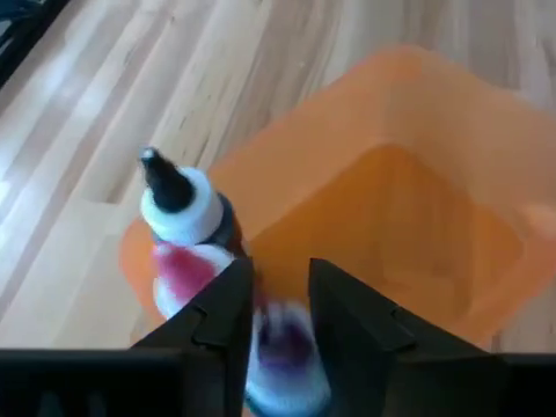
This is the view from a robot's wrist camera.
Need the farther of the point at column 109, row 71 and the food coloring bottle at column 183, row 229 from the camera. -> The point at column 109, row 71
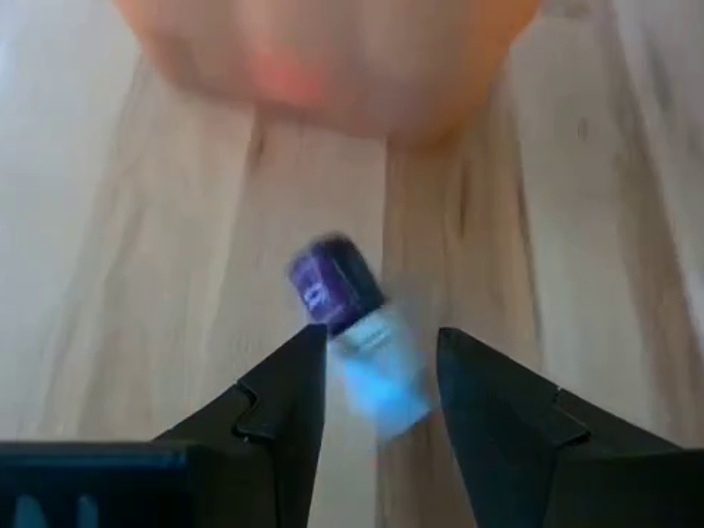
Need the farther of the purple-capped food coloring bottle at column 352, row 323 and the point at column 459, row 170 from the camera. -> The point at column 459, row 170
